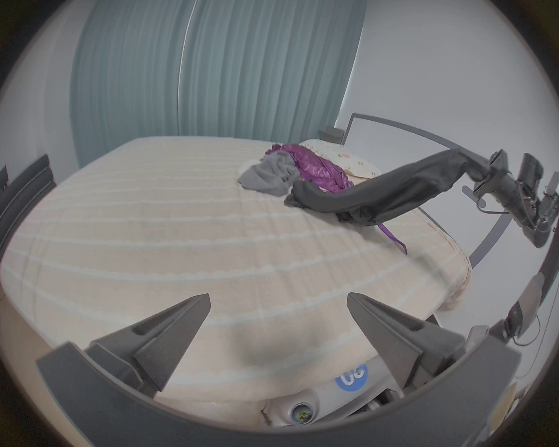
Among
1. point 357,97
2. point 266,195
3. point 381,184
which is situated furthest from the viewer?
point 357,97

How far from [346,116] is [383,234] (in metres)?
1.50

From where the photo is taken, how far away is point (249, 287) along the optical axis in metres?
0.23

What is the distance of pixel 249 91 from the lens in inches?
45.07

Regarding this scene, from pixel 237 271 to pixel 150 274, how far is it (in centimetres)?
15.3

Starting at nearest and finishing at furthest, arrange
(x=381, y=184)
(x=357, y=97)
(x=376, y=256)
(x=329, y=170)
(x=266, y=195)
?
(x=381, y=184) → (x=376, y=256) → (x=266, y=195) → (x=329, y=170) → (x=357, y=97)

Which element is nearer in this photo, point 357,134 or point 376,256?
point 376,256

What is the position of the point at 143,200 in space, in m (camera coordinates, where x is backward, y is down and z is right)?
(-0.333, -0.066, -0.381)

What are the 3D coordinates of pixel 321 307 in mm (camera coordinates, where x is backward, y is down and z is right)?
(-224, 138, 70)

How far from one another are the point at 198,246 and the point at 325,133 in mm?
1761

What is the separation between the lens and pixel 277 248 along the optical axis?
0.31 meters

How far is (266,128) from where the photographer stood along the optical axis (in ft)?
4.69

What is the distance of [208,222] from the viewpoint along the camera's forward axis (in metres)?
0.33

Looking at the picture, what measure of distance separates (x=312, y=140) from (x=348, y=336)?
4.610 feet

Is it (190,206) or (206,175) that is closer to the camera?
(190,206)

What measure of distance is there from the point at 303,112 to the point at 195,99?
1.11 metres

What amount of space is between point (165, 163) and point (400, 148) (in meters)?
1.36

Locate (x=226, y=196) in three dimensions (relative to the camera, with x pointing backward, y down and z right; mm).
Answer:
(-418, -77, -152)

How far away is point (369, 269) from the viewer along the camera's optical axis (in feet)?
1.01

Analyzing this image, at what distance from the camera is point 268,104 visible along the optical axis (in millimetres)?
1264

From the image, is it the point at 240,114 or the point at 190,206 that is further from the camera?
the point at 240,114

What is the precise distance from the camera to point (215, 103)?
3.791 ft

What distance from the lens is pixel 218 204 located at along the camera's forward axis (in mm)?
385
